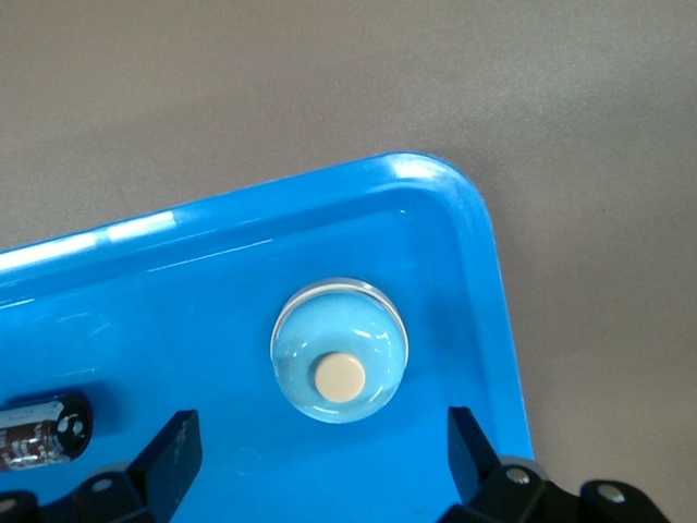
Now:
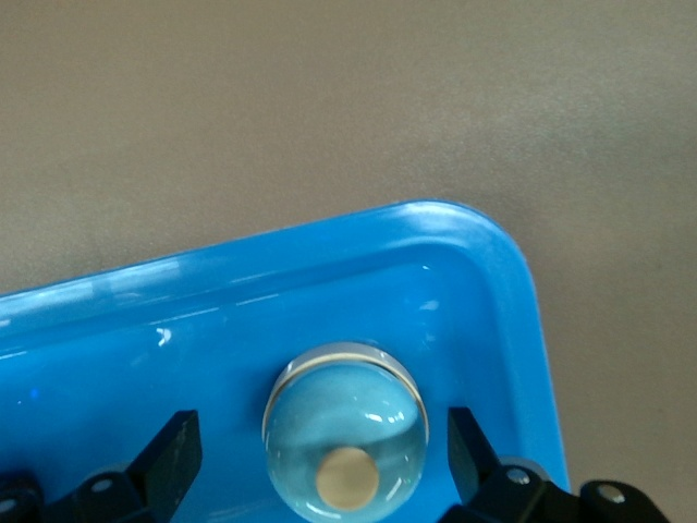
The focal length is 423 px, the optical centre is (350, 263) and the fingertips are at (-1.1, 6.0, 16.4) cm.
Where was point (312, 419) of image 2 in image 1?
[311, 335]
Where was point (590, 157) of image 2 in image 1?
[545, 115]
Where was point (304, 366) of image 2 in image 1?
[304, 295]
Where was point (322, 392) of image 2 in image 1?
[319, 314]
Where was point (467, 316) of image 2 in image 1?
[438, 253]
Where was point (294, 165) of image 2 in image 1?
[291, 126]
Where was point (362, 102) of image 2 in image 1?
[348, 70]
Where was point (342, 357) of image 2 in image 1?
[335, 287]
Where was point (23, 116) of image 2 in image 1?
[57, 87]
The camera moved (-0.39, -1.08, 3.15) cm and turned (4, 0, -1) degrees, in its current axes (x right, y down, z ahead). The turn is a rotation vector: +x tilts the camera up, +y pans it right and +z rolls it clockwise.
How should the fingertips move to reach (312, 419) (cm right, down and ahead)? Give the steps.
In image 1: (311, 335)
Lens distortion: small
With the camera's turn undone = (311, 335) rotated by (-4, 0, 1) degrees = (309, 365)
Disparity in y = 365 − 419 = -54 px
Pixels from centre = 365 − 263 = 102 px
Depth = (focal length × move down − pixels from centre × move ahead) / disparity = (423 × (-1.08) − 102 × 3.15) / (-54) = (-456.84 − 321.3) / (-54) = -778.14 / (-54) = 14.4 cm
Right of the camera = (x − centre x) × depth / focal length = (312 − 350) × 14.4 / 423 = -1.3 cm
Down from the camera = (y − centre y) × depth / focal length = (419 − 263) × 14.4 / 423 = 5.3 cm
From the fingertips = (right, down, depth) − fingertips = (-1.3, 5.3, 14.4) − (-1.1, 6.0, 16.4) = (-0.2, -0.7, -2.0) cm
Between the fingers? yes
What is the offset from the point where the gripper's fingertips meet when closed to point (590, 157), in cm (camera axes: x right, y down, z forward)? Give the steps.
In image 1: (545, 115)
Lens distortion: small
With the camera's turn undone = (545, 115) rotated by (-4, 0, 1) degrees = (543, 151)
Disparity in x = 543 − 590 = -47 px
Pixels from centre = 543 − 350 = 193 px
Depth = (focal length × move right − pixels from centre × move ahead) / disparity = (423 × (-0.39) − 193 × 3.15) / (-47) = (-164.97 − 607.95) / (-47) = -772.92 / (-47) = 16.4 cm
Right of the camera = (x − centre x) × depth / focal length = (590 − 350) × 16.4 / 423 = 9.3 cm
Down from the camera = (y − centre y) × depth / focal length = (157 − 263) × 16.4 / 423 = -4.1 cm
From the fingertips = (right, down, depth) − fingertips = (9.3, -4.1, 16.4) − (-1.1, 6.0, 16.4) = (10.4, -10.1, 0.0) cm
Between the fingers? no
